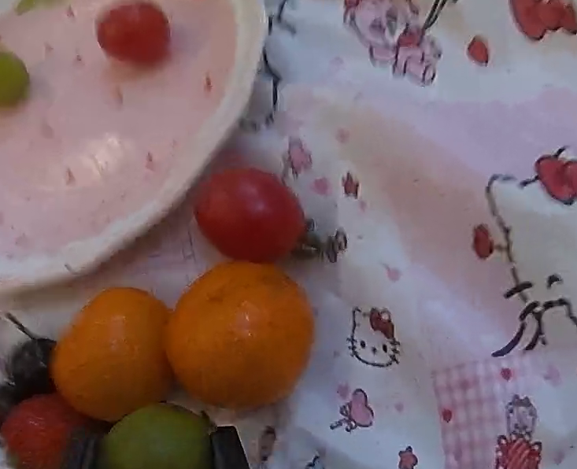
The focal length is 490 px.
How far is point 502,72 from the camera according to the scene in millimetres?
157

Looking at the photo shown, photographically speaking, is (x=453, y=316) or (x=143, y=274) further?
(x=143, y=274)

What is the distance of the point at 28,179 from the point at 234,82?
111 millimetres

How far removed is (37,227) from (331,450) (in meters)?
0.15

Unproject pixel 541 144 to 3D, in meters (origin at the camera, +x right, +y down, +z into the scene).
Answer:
(0.078, -0.030, 0.132)

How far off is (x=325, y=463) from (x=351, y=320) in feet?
0.14

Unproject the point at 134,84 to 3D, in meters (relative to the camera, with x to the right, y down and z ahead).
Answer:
(-0.065, -0.069, 0.203)

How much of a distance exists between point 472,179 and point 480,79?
49mm

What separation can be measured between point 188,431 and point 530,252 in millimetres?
100

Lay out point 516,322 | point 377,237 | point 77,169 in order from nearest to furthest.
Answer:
point 516,322 < point 377,237 < point 77,169

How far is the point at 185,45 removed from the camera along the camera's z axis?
0.654ft

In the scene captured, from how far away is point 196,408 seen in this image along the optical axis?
0.14 m

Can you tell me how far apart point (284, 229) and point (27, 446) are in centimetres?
10.8

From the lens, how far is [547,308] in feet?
0.39

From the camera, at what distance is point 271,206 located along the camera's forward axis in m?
0.14

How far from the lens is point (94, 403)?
133 millimetres

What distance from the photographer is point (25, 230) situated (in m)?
0.19

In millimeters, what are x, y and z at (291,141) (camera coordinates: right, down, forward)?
(2, -31, 160)

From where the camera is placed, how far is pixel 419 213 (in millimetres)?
139

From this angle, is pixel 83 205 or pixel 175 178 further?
pixel 83 205

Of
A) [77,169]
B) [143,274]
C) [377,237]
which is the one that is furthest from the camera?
[77,169]

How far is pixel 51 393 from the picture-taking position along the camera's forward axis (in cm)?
14.8
